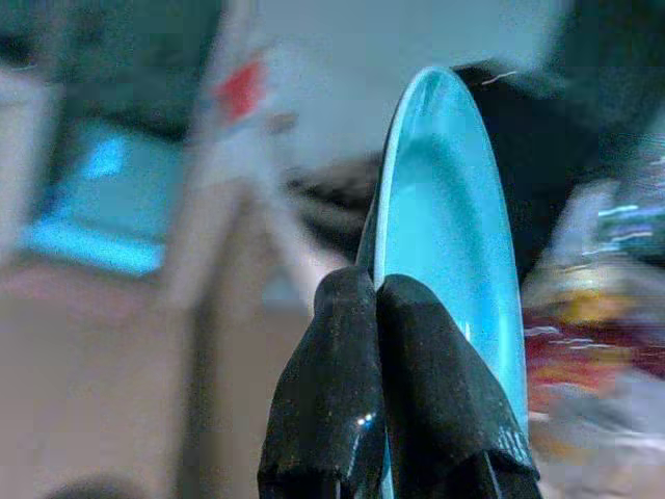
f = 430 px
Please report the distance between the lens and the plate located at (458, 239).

About 22 cm.

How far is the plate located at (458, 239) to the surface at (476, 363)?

About 16 cm.

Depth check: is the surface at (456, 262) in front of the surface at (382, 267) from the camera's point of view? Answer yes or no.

No.

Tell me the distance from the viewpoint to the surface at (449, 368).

About 6 cm.

